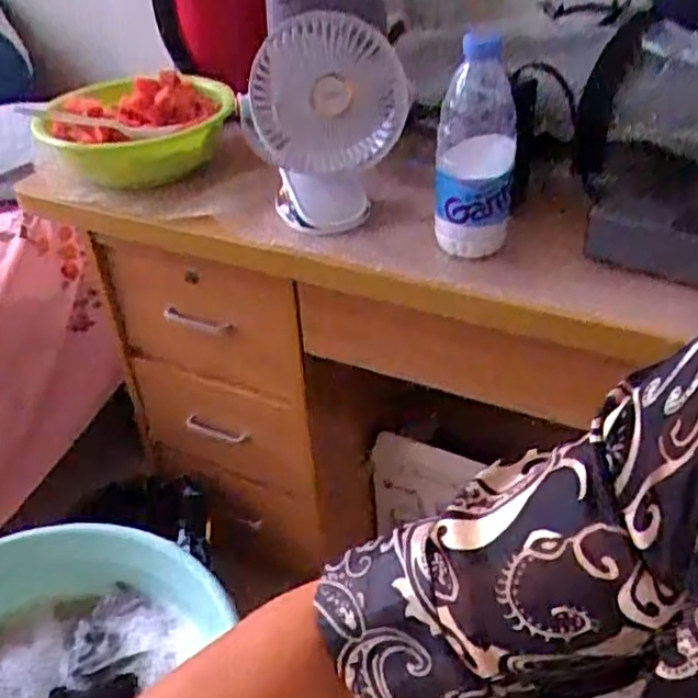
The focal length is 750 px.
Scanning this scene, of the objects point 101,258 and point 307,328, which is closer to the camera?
point 307,328

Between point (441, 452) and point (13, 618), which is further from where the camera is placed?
point (441, 452)

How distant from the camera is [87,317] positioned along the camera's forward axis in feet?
4.041

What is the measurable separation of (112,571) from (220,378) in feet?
1.357

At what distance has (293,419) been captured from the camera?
110.9 centimetres

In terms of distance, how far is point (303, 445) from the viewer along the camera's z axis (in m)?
1.151

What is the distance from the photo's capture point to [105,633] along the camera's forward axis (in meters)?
0.686

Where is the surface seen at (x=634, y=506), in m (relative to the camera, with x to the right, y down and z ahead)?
(0.103, 0.057, 0.268)

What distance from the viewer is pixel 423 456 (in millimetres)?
1224

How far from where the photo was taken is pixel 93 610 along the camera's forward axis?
2.308ft

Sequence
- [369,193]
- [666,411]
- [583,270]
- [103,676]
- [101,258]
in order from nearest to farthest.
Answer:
[666,411]
[103,676]
[583,270]
[369,193]
[101,258]

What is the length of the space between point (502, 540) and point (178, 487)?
0.894 metres

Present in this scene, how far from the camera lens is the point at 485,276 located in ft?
2.377

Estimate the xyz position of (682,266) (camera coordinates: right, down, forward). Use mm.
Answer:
(332, -83, 746)

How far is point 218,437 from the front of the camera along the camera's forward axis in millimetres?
1130

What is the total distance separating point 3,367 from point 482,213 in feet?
2.612

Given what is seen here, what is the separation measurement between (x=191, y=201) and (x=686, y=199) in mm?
530

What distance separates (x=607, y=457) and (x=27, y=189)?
2.672ft

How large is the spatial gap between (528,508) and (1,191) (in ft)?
4.074

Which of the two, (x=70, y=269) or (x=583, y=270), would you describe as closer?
(x=583, y=270)

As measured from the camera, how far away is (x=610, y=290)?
73.6 cm

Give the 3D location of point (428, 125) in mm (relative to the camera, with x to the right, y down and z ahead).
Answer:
(99, -277, 927)

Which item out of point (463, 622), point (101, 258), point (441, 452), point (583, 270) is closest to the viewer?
point (463, 622)
